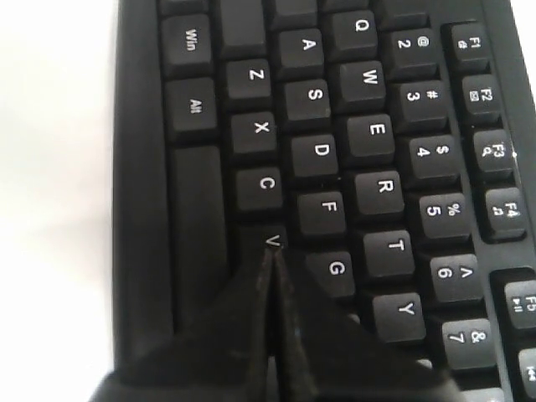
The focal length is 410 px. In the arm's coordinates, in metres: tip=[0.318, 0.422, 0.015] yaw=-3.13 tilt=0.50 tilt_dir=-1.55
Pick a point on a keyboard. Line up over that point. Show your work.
Keyboard: at (356, 134)
Spot straight below the gripper: (272, 297)
Error right in the image ≈ 0.027 m
Error up in the image ≈ 0.053 m
Image right, in the arm's axes = (cos(yaw), sin(yaw)) = (cos(-3.13), sin(-3.13)) = (-1.000, -0.012)
Image up, in the arm's axes = (-sin(yaw), cos(yaw)) = (0.012, -1.000)
Move = error right × image right + error up × image up = 0.027 × (-1.000, -0.012) + 0.053 × (0.012, -1.000) = (-0.026, -0.053) m
New position = tip + move = (0.318, 0.422) + (-0.026, -0.053) = (0.292, 0.369) m
Length of the move = √((-0.026)² + (-0.053)²) = 0.059 m
Lined up before the move (within 0.02 m)? 0.059 ≥ 0.02, so no
